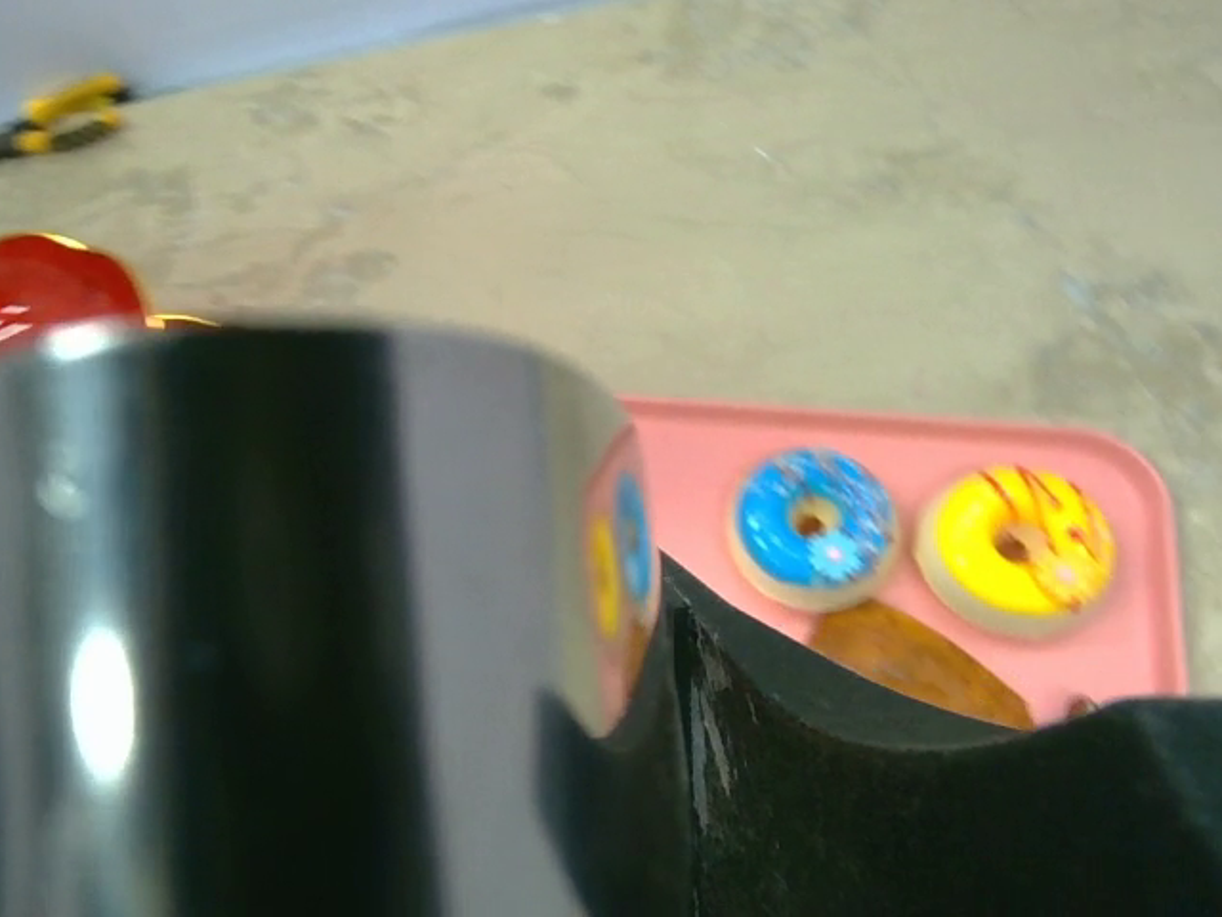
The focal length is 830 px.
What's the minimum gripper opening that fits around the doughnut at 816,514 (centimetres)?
~6.6 centimetres

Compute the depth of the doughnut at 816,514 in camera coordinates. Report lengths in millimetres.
~347 millimetres

